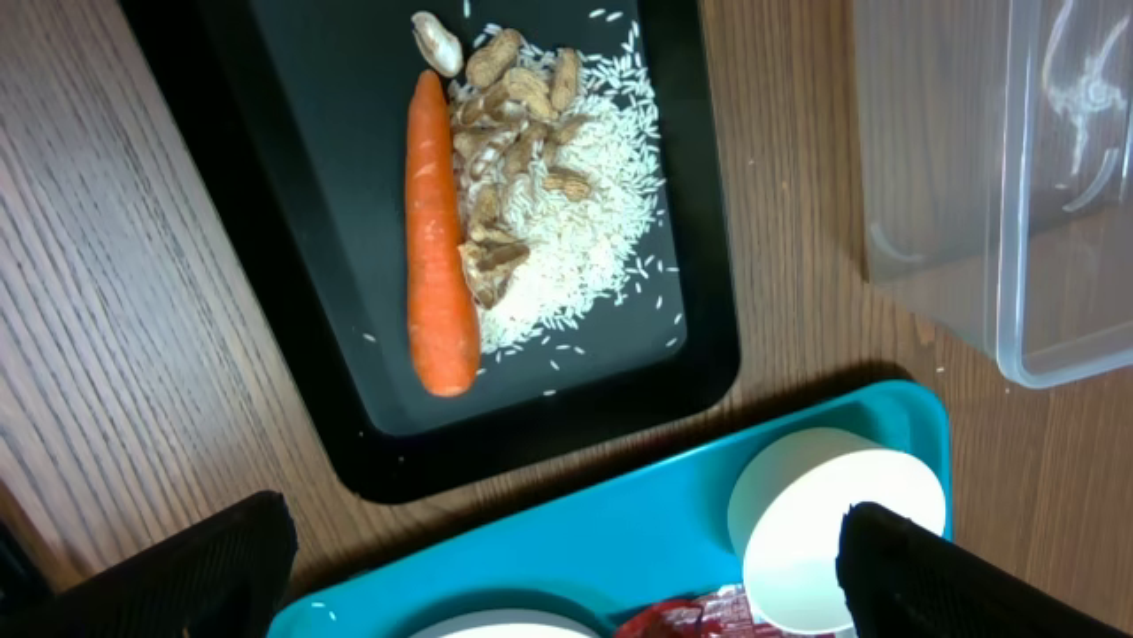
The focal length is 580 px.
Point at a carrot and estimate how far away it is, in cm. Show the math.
Pixel: (443, 312)
Edge pixels: (425, 71), (448, 395)
Size in the image = √((448 - 425)² + (395 - 71)²) = 325 px
Actual size ≈ 13.4 cm
Depth = focal length × actual size / size in the image = 580 × 13.4 / 325 = 23.9 cm
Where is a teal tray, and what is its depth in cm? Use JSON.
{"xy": [620, 548], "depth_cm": 34.1}
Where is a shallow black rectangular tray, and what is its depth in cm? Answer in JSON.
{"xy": [285, 73], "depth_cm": 22.5}
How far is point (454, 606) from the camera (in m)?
0.332
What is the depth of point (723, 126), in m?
0.269
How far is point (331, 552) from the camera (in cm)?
30.6
